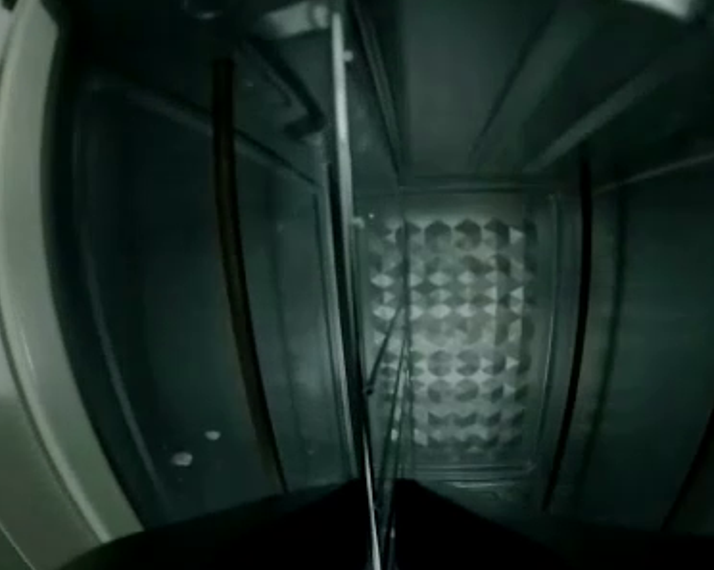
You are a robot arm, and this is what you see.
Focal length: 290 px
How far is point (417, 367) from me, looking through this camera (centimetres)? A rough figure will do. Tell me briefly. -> In camera coordinates, point (417, 367) has a depth of 26 centimetres.
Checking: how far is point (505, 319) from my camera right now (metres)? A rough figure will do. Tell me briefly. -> The z-distance from the camera to point (505, 319) is 0.24 metres.
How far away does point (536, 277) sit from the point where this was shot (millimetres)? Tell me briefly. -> Along the camera's viewing axis, point (536, 277) is 232 millimetres out.
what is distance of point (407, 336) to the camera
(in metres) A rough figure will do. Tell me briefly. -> From the viewpoint of this photo, point (407, 336) is 0.26 metres away.
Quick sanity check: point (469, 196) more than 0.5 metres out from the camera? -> No
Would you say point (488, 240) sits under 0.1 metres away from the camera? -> No
